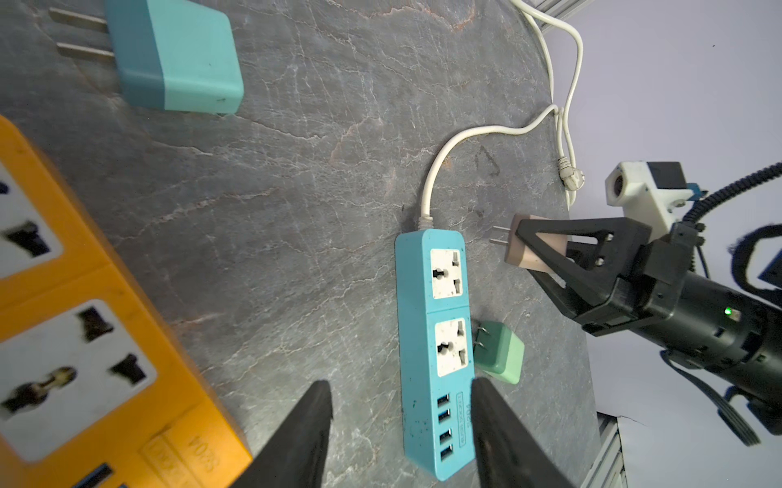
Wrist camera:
camera frame (x right, y up, z backward): where is the beige plug relative to the fingertip point, in mm?
(110, 37, -147)
What are the components, in mm, of the vector that starts at the fingertips and ends at the blue power strip? Use camera axes x right, y up, z backward.
(27, 13, -100)
